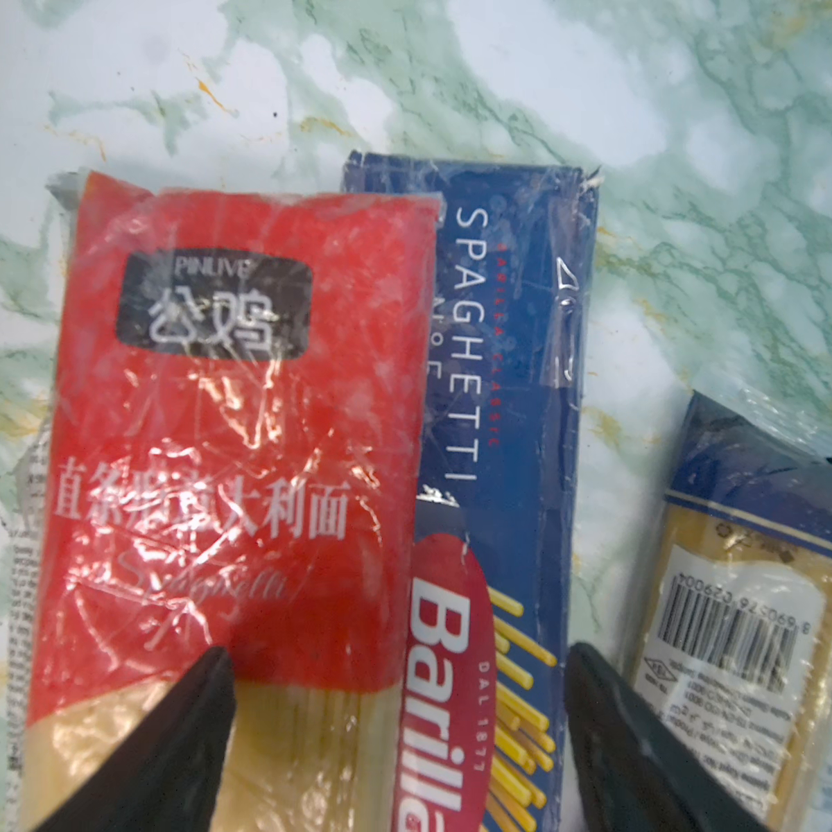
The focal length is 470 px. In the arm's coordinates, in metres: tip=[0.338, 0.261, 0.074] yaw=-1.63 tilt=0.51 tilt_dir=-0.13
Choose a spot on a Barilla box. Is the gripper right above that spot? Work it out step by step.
Barilla box: pixel (487, 643)
Where the gripper would land: (387, 655)
Gap right in the picture ≈ 0.026 m
Gap up in the picture ≈ -0.005 m, after correcting for the viewing angle (in raw pixels, the point is above the landing spot)
Picture right, in the arm's axes = (cos(yaw), sin(yaw)) = (cos(-1.63), sin(-1.63)) = (-0.059, -0.998)
Picture up, in the arm's axes = (-sin(yaw), cos(yaw)) = (0.998, -0.059)
Move = gap right × picture right + gap up × picture up = 0.026 × (-0.059, -0.998) + (-0.005) × (0.998, -0.059) = (-0.007, -0.026) m
Target = tip + move = (0.338, 0.261) + (-0.007, -0.026) = (0.331, 0.235) m
Distance to move = √((-0.007)² + (-0.026)²) = 0.027 m
Lined up (within 0.02 m)? 0.027 ≥ 0.02, so no
